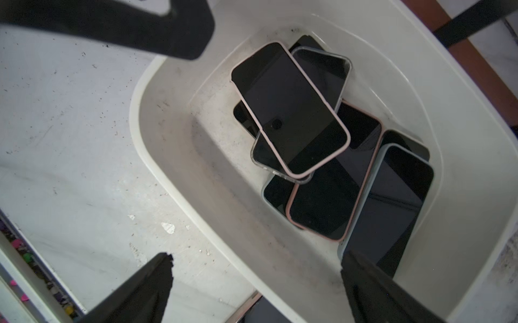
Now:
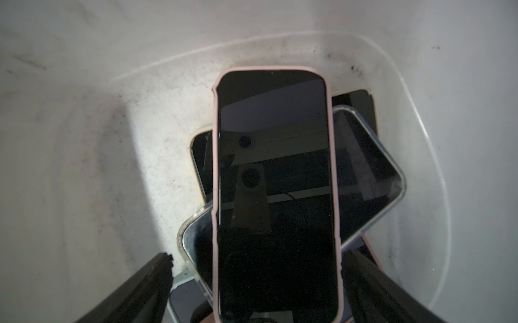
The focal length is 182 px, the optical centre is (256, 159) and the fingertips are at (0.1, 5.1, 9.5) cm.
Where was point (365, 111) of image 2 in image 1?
[310, 43]
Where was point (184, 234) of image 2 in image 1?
[253, 157]
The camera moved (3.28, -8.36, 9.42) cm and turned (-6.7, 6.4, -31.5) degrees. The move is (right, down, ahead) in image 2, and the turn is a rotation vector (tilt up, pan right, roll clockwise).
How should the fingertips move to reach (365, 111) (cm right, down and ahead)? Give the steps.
Match in image 1: (310, 43)
Lens distortion: small, but non-square pixels can throw off triangulation
Depth by eye ≈ 15.5 cm
Right of the camera ≈ 9.4 cm
Down from the camera ≈ -3.8 cm
Offset = (right, down, depth) − fingertips = (9.4, -3.8, 15.5) − (0.1, 5.1, 9.5) = (9.3, -8.9, 6.0) cm
Is that point where the fingertips would close? no
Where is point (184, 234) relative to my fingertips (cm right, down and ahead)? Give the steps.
Match in image 1: (253, 157)
Lens distortion: small
Without the rotation = (253, 157) rotated by (6.7, -6.4, 31.5) degrees = (241, 130)
Shift in y = 130 − 234 = -104 px
Pixels from centre = 130 − 159 = -29 px
Depth = (focal length × move down − pixels from centre × move ahead) ÷ shift = (182 × (-8.36) − (-29) × 9.42) ÷ (-104) = (-1521.52 − (-273.18)) ÷ (-104) = -1248.34 ÷ (-104) = 12.0 cm
Right of the camera ≈ -4.7 cm
Down from the camera ≈ 4.7 cm
Offset = (right, down, depth) − fingertips = (-4.7, 4.7, 12.0) − (0.1, 5.1, 9.5) = (-4.8, -0.4, 2.5) cm
Is that point where the fingertips would close? no
